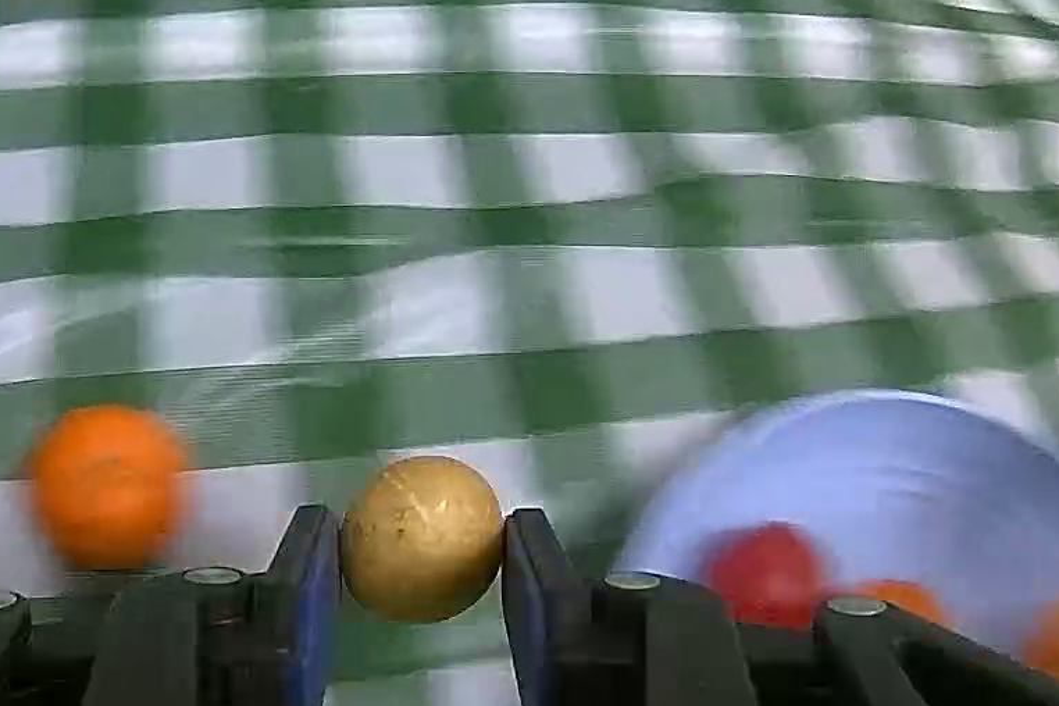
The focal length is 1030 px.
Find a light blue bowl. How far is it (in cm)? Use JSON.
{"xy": [940, 467], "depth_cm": 27.7}
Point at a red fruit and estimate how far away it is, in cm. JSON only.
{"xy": [762, 573], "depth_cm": 23.6}
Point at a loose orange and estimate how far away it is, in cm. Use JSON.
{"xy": [107, 485], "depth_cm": 22.4}
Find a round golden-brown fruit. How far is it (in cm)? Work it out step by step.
Pixel: (420, 538)
Edges: (423, 456), (423, 623)
Size in pixels = 623 - 456 = 167 px
Actual size ≈ 2.4 cm
Distance from the camera = focal length * actual size / size in pixels = 1030 * 2.4 / 167 = 14.8 cm
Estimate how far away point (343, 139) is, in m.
0.33
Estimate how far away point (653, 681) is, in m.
0.08
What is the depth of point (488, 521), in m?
0.14
